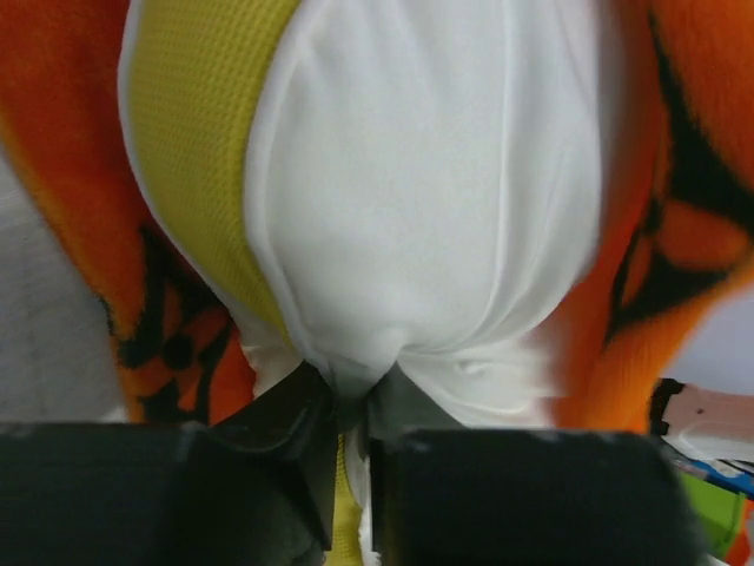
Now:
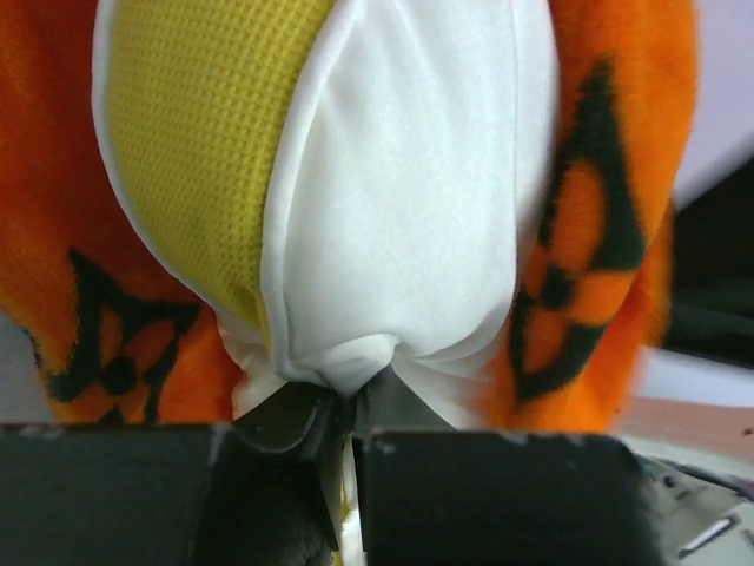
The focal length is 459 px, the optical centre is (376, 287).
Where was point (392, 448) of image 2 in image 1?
on the gripper
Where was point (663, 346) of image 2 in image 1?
moved
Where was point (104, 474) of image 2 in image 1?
on the gripper
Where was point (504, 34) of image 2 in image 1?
out of view
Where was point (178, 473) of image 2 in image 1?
on the gripper
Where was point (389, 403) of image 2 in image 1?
on the gripper
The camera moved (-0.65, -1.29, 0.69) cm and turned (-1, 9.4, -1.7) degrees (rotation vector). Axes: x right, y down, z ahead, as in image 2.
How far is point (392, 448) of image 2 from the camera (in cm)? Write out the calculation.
Same point in image 1: it moves with the camera, so can't triangulate
Depth by eye: about 3.1 cm
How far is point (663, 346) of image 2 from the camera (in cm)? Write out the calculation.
Same point in image 1: it moved, so can't triangulate
Depth by eye: about 14.2 cm
